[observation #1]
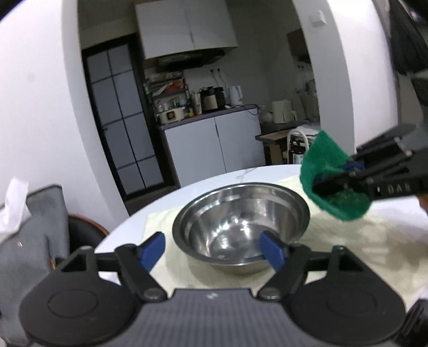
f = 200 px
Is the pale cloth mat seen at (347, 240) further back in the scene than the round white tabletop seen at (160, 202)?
no
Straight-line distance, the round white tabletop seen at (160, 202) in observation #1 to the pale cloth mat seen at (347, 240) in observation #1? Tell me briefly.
Around 0.35 m, point to point.
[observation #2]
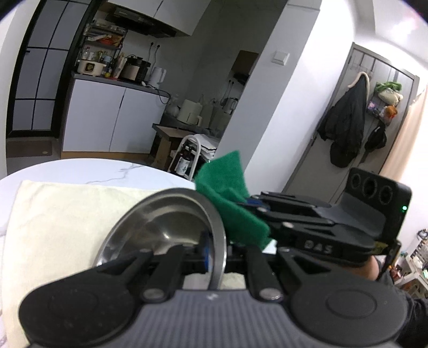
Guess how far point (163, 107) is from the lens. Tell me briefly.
Estimated at 1.82 m.
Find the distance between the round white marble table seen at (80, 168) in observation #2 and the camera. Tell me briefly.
About 0.30 m from the camera.
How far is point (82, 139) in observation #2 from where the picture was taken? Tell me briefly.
Depth: 1.43 m.
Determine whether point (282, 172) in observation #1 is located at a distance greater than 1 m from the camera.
no
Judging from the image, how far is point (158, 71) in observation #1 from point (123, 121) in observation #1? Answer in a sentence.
It's about 0.67 m.
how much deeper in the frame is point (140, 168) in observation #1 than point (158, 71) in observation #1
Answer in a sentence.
Point (140, 168) in observation #1 is 0.37 m farther back.
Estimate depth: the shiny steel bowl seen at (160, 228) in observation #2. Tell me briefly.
0.18 m.
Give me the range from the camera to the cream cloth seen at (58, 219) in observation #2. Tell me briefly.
Around 0.19 m.
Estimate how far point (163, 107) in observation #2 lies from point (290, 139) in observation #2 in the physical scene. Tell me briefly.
Close to 1.25 m.
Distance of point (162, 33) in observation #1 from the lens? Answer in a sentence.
I'd estimate 1.38 m.
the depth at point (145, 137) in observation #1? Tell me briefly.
Estimated at 2.08 m.
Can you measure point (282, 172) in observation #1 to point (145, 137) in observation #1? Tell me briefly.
1.97 m
